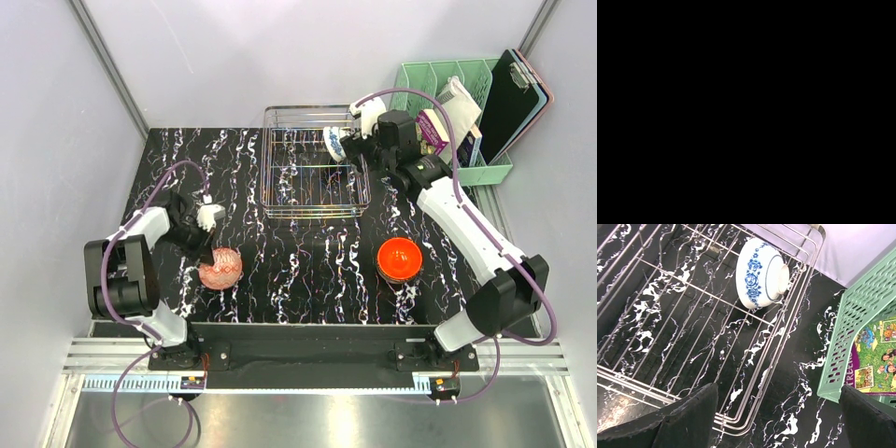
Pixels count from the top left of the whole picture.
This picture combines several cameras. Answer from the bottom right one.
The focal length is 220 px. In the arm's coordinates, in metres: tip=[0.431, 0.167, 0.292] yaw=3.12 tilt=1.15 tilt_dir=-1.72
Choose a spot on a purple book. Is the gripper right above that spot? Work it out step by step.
Purple book: pixel (895, 356)
Where the gripper would land: (737, 409)
Error right in the picture ≈ 0.234 m
Error up in the picture ≈ 0.078 m
Picture right, in the arm's axes = (cos(yaw), sin(yaw)) = (cos(3.12), sin(3.12)) = (-1.000, 0.022)
Picture up, in the arm's axes = (-sin(yaw), cos(yaw)) = (-0.022, -1.000)
Move = error right × picture right + error up × picture up = 0.234 × (-1.000, 0.022) + 0.078 × (-0.022, -1.000) = (-0.236, -0.073) m
Target = tip + move = (0.431, 0.167) + (-0.236, -0.073) = (0.195, 0.094) m
Length of the move = √((-0.236)² + (-0.073)²) = 0.247 m
Lined up (within 0.02 m)? 0.247 ≥ 0.02, so no
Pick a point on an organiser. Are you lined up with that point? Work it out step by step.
Organiser: pixel (878, 308)
Where the gripper would land: (737, 409)
Error right in the picture ≈ 0.208 m
Error up in the picture ≈ 0.157 m
Picture right, in the arm's axes = (cos(yaw), sin(yaw)) = (cos(3.12), sin(3.12)) = (-1.000, 0.022)
Picture up, in the arm's axes = (-sin(yaw), cos(yaw)) = (-0.022, -1.000)
Move = error right × picture right + error up × picture up = 0.208 × (-1.000, 0.022) + 0.157 × (-0.022, -1.000) = (-0.211, -0.152) m
Target = tip + move = (0.431, 0.167) + (-0.211, -0.152) = (0.220, 0.015) m
Length of the move = √((-0.211)² + (-0.152)²) = 0.260 m
Lined up (within 0.02 m)? 0.260 ≥ 0.02, so no
